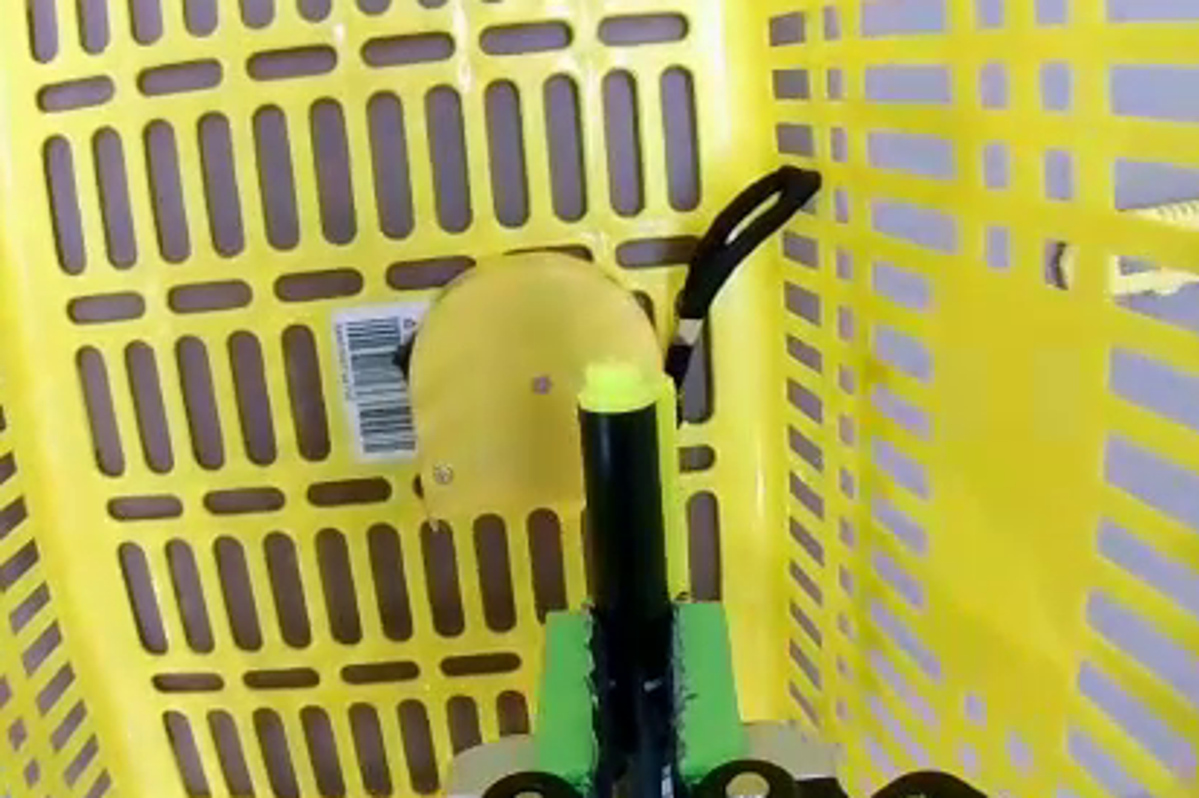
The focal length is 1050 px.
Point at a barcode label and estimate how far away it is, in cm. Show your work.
Pixel: (373, 335)
Edges: (380, 309), (380, 459)
Apparent span = 459 - 309 = 150 px
Physical span ≈ 3.8 cm
Distance = focal length × physical span / apparent span = 1050 × 3.8 / 150 = 26.6 cm
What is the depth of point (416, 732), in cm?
28.1
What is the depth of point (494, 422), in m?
0.237
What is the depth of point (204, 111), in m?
0.235
